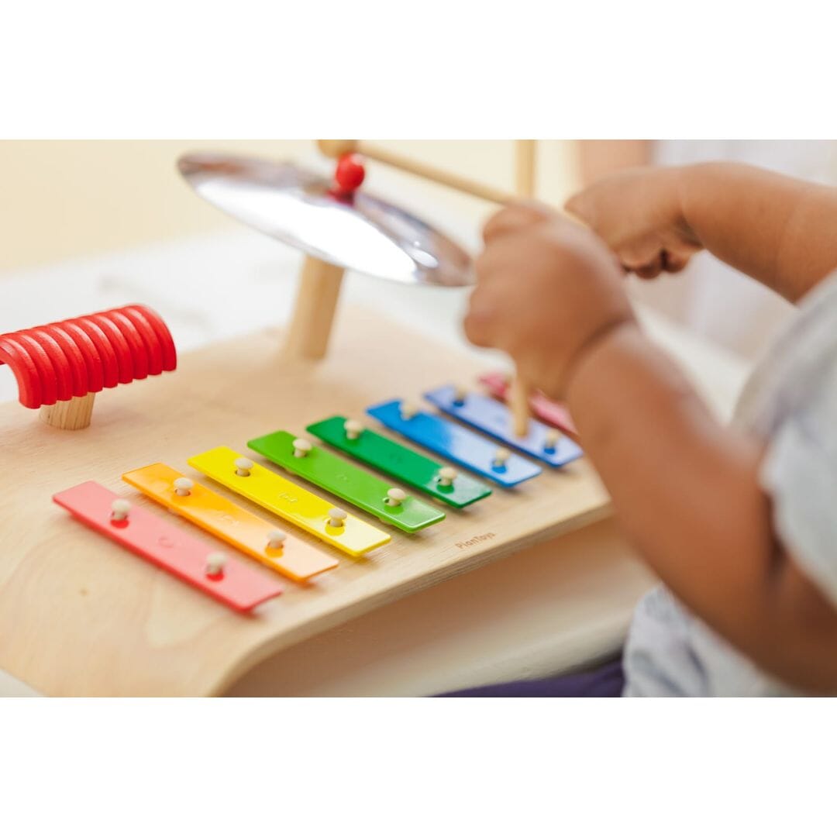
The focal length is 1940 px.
The blue xylophone key at (456, 443) is how far from the camera? Roughly is fine.
=> 864 mm
